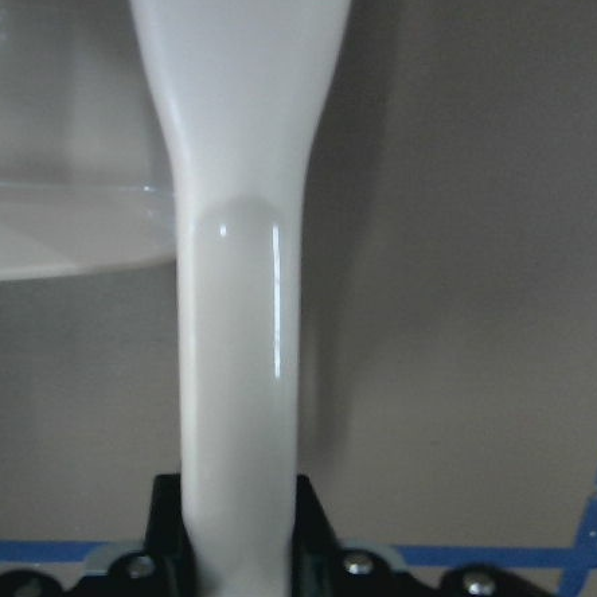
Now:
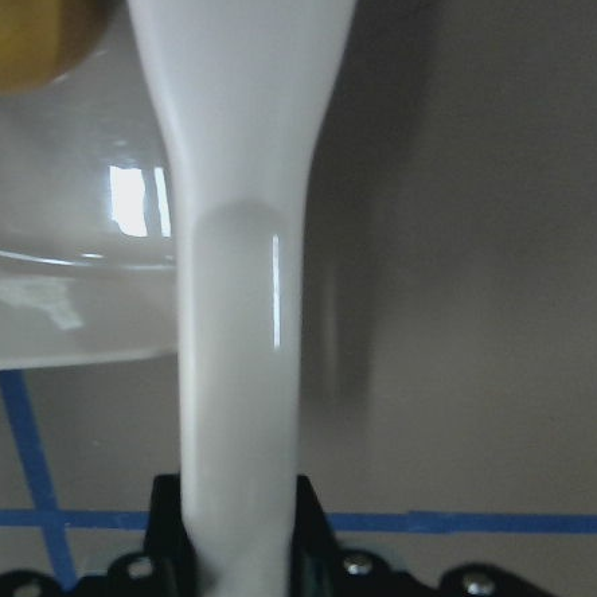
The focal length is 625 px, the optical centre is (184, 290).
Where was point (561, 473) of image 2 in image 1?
[450, 504]
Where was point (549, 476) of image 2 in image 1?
[438, 507]
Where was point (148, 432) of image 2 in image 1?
[22, 448]
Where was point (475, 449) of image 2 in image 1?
[364, 476]
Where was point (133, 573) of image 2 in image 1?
on the gripper
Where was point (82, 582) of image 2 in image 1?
on the gripper
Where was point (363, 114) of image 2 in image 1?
hidden
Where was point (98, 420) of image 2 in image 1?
out of view
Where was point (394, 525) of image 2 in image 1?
hidden
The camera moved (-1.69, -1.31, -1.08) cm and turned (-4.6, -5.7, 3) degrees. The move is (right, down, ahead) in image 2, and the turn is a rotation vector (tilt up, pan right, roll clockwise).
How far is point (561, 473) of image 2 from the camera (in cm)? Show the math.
Match in image 1: (450, 504)
Lens distortion: small
Corrected for the turn = (450, 504) rotated by (4.6, 5.7, -3) degrees = (530, 442)
Shift in x = 530 - 561 = -31 px
Pixels from centre = 530 - 184 = 346 px
Depth = (focal length · move right - pixels from centre · move ahead) / shift = (625 · (-1.69) - 346 · (-1.08)) / (-31) = (-1056.25 - (-373.68)) / (-31) = -682.57 / (-31) = 22.0 cm
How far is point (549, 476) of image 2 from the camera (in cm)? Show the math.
Match in image 1: (438, 507)
Lens distortion: small
Corrected for the turn = (438, 507) rotated by (4.6, 5.7, -3) degrees = (517, 446)
Shift in x = 517 - 549 = -32 px
Pixels from centre = 517 - 184 = 333 px
Depth = (focal length · move right - pixels from centre · move ahead) / shift = (625 · (-1.69) - 333 · (-1.08)) / (-32) = (-1056.25 - (-359.64)) / (-32) = -696.61 / (-32) = 21.8 cm
